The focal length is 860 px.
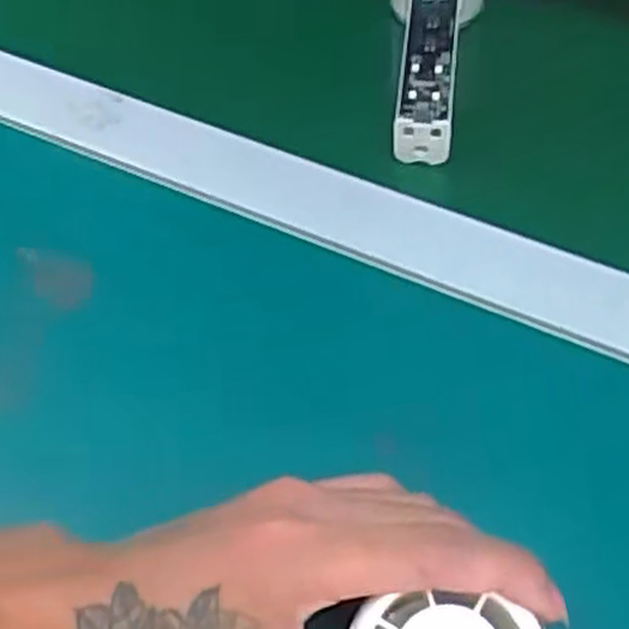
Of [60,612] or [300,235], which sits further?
[300,235]

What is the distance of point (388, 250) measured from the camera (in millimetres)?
392

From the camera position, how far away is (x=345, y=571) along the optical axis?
23.7 cm

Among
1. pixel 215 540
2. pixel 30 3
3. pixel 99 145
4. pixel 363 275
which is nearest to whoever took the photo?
pixel 215 540

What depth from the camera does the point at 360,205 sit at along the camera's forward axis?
1.316 feet

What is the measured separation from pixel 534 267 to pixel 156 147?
0.19 meters

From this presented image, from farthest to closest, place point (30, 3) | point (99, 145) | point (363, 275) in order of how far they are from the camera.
point (30, 3) → point (99, 145) → point (363, 275)

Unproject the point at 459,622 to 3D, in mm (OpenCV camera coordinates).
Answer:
(42, 89, 248)

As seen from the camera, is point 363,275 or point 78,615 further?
point 363,275

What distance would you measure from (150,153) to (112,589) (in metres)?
0.23

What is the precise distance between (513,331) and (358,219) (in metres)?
0.09

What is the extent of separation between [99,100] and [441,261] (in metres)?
0.20

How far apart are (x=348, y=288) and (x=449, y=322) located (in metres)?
0.05

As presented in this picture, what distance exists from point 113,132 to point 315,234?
12.0 centimetres

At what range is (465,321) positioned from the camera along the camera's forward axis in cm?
37.7

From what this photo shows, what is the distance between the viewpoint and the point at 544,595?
24.7 centimetres

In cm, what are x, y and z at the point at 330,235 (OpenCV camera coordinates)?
(0.8, -3.7, 39.8)

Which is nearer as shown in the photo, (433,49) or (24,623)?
(24,623)

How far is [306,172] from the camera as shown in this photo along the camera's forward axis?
16.40 inches

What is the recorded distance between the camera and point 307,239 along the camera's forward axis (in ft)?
1.31

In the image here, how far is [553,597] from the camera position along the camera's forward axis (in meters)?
0.25

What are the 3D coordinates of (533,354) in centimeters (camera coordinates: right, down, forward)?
(9.6, 1.8, 37.5)

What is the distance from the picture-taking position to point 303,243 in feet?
1.30
